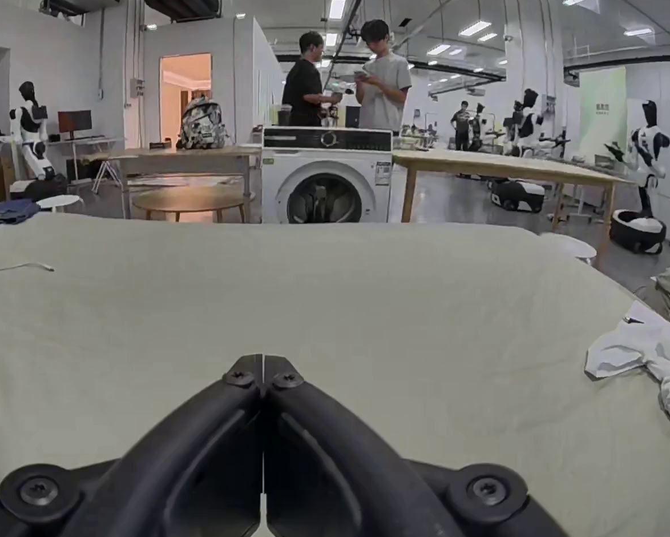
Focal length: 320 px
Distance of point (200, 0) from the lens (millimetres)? The camera is 3905mm from point (200, 0).
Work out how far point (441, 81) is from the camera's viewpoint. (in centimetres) 716.7cm or so.
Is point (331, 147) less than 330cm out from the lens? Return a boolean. True
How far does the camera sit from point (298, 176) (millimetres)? I'd estimate 1393mm.
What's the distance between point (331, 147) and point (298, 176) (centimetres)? Estimated: 19.5cm.
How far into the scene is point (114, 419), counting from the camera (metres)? It's 0.269m away.
